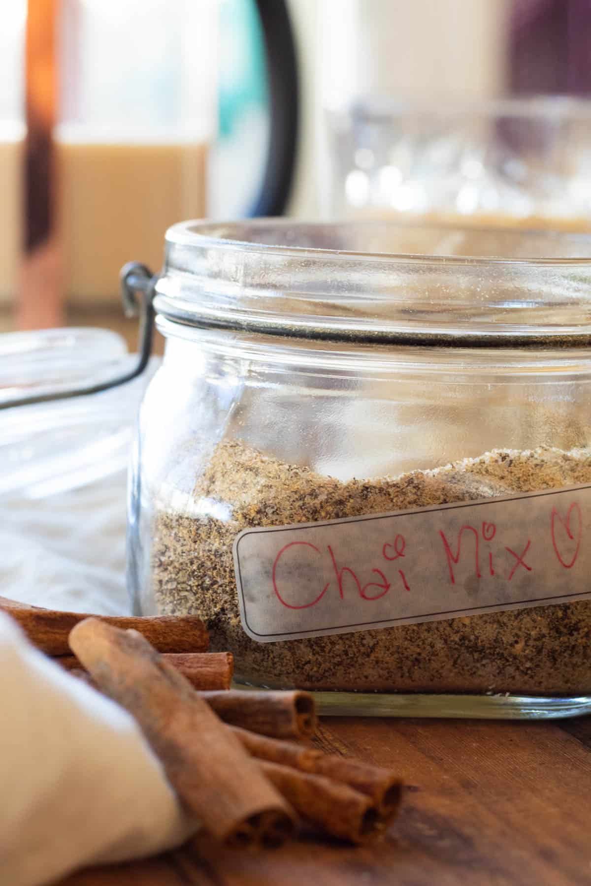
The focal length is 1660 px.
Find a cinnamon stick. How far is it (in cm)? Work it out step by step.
Pixel: (185, 737)
Endpoints: (84, 620), (278, 843)
Size in pixels = √((278 − 84)² + (843 − 620)²) = 296 px
Real size ≈ 5.8 cm
Depth = focal length × real size / size in pixels = 1660 × 5.8 / 296 = 32.5 cm
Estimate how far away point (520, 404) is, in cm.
38.9
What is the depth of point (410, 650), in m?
0.384
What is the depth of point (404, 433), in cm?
38.6
